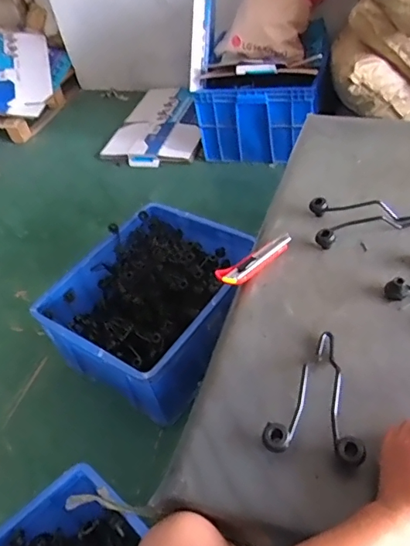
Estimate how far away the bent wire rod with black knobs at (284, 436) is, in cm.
63.0
